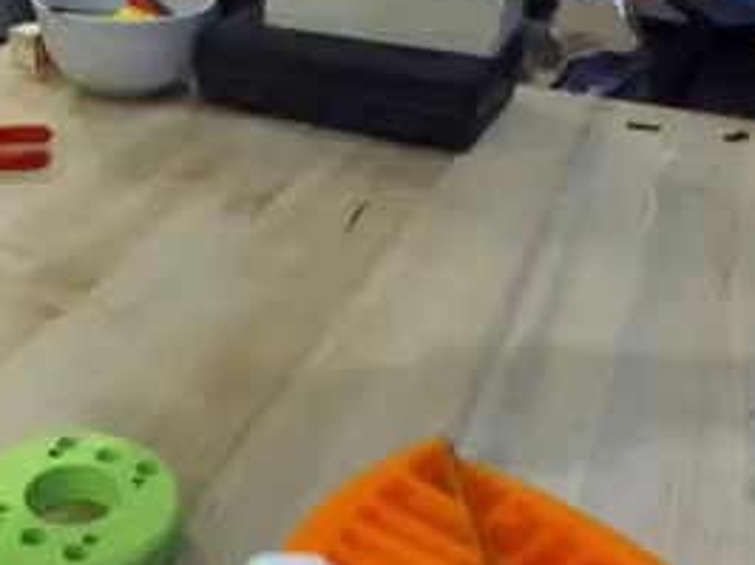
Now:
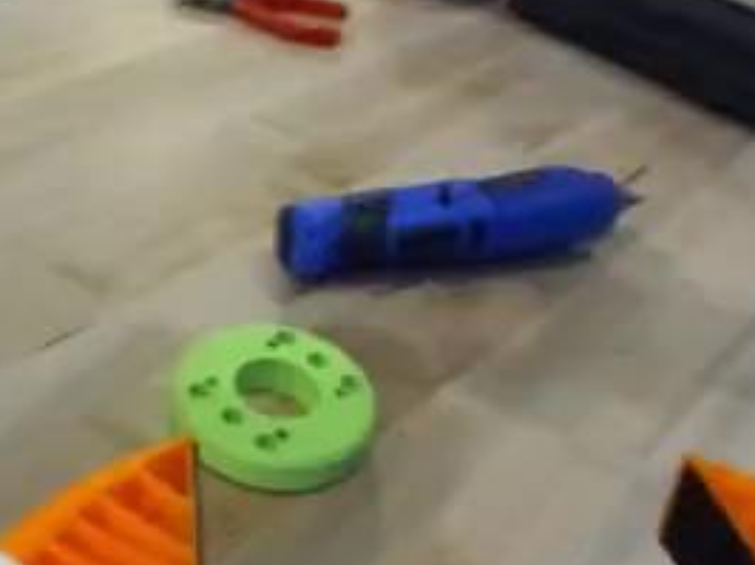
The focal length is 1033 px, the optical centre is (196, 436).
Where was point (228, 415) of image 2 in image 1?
[28, 538]
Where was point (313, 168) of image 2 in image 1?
[53, 280]
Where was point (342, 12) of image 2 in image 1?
[45, 134]
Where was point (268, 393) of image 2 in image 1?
[63, 504]
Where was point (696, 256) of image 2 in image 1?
[435, 268]
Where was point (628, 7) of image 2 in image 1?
[303, 70]
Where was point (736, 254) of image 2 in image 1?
[468, 257]
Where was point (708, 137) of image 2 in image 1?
[410, 166]
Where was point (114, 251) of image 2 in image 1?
out of view
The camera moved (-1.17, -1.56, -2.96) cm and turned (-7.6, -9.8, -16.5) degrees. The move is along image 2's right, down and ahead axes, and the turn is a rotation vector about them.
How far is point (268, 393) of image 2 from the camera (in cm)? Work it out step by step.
Match in image 1: (63, 504)
Lens distortion: small
Corrected for the turn = (63, 504) rotated by (7.6, 9.8, 16.5) degrees = (244, 353)
Parallax in y = 353 - 393 = -40 px
Pixels from centre = 353 - 436 = -83 px
Depth = (focal length * move down - pixels from centre * move ahead) / parallax = (1033 * (-1.56) - (-83) * (-2.96)) / (-40) = (-1611.48 - 245.68) / (-40) = -1857.16 / (-40) = 46.4 cm
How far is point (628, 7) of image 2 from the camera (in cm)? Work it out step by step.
Match in image 1: (303, 70)
Lens distortion: small
Corrected for the turn = (303, 70) rotated by (7.6, 9.8, 16.5) degrees = (629, -33)
Parallax in y = -33 - 7 = -40 px
Pixels from centre = -33 - 436 = -469 px
Depth = (focal length * move down - pixels from centre * move ahead) / parallax = (1033 * (-1.56) - (-469) * (-2.96)) / (-40) = (-1611.48 - 1388.24) / (-40) = -2999.72 / (-40) = 75.0 cm
